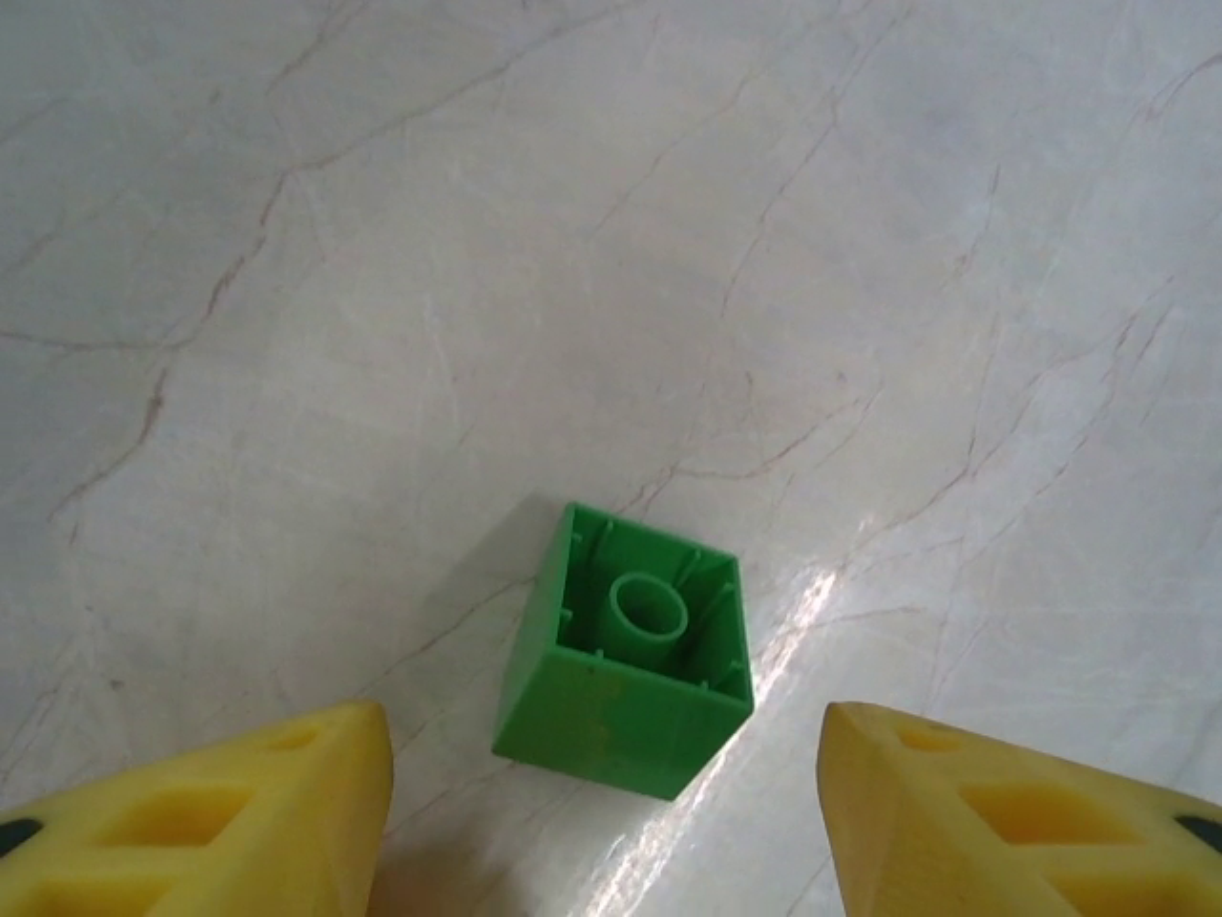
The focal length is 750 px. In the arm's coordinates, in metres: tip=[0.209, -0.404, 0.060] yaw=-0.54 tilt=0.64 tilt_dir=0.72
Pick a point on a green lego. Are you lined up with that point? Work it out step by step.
Green lego: at (625, 692)
Going straight down, the gripper lands at: (583, 722)
Error right in the picture ~ 0.005 m
Error up in the picture ~ 0.004 m
Picture right, in the arm's axes = (cos(yaw), sin(yaw)) = (cos(-0.54), sin(-0.54)) = (0.858, -0.514)
Picture up, in the arm's axes = (-sin(yaw), cos(yaw)) = (0.514, 0.858)
Move = error right * picture right + error up * picture up = 0.005 * (0.858, -0.514) + 0.004 * (0.514, 0.858) = (0.006, 0.001) m
Target = tip + move = (0.209, -0.404) + (0.006, 0.001) = (0.215, -0.403) m
Length of the move = sqrt(0.006**2 + 0.001**2) = 0.006 m
Lined up (within 0.02 m)? 0.006 < 0.02, so yes
